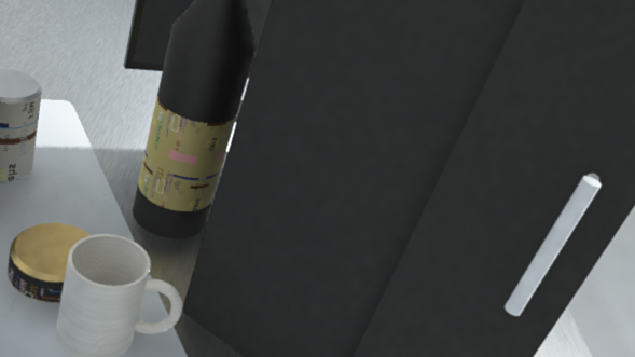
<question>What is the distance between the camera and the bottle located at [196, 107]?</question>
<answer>69.7 centimeters</answer>
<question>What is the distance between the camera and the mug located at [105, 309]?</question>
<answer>57.5 centimeters</answer>
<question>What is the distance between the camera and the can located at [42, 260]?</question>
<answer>64.1 centimeters</answer>
